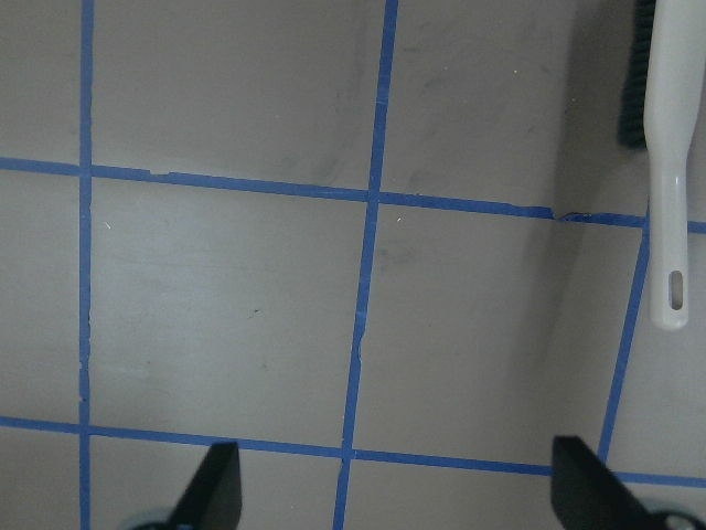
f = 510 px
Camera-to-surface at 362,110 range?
about 418 millimeters
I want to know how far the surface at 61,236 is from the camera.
about 440 millimeters
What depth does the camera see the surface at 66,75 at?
about 414 millimeters
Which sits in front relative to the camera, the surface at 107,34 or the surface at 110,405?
the surface at 107,34
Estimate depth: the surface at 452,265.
about 443 millimeters
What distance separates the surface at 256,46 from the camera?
about 409 millimeters
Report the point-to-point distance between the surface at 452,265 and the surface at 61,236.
about 339 millimeters
